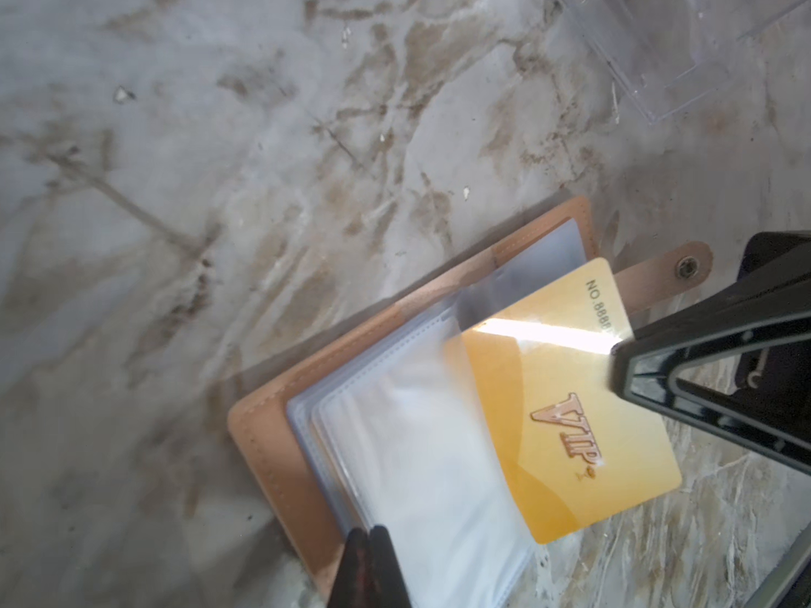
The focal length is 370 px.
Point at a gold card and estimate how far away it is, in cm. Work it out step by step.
Location: (584, 451)
Opposite edges: (531, 295), (606, 516)
Apparent size = √((606 − 531)² + (516 − 295)²) = 233 px
Real size ≈ 8.0 cm
Depth = focal length × real size ÷ apparent size = 370 × 8.0 ÷ 233 = 12.7 cm
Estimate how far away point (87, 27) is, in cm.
7.9
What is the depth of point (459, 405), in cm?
12.2
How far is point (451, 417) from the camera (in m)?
0.120
